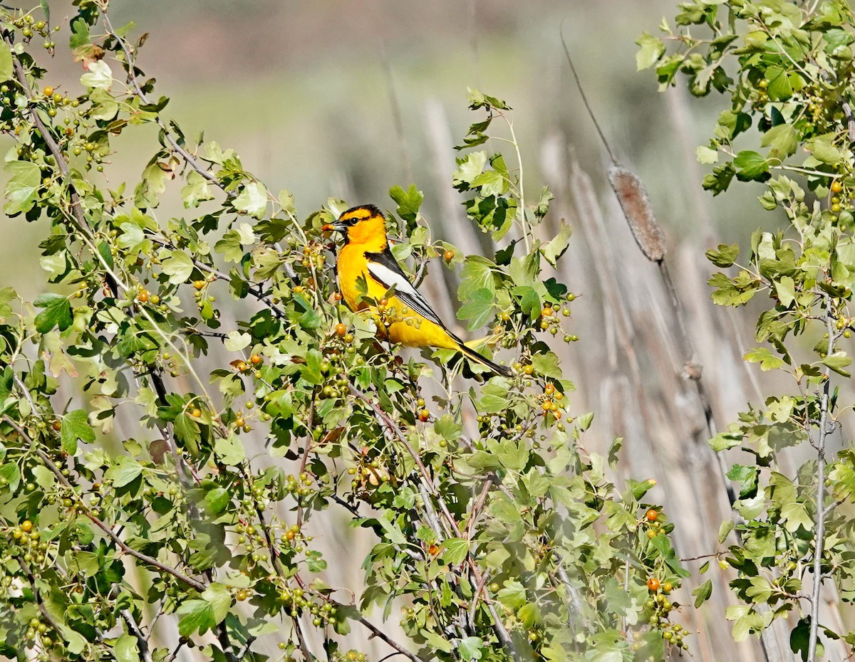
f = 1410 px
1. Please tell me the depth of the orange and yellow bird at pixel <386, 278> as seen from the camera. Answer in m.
approximately 1.088 metres
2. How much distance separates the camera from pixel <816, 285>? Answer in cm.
approximately 72.4 centimetres
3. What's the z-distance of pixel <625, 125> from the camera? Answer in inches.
approximately 56.8 inches
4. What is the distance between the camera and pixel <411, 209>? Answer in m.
approximately 0.779 metres
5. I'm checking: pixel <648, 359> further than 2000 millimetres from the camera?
nope
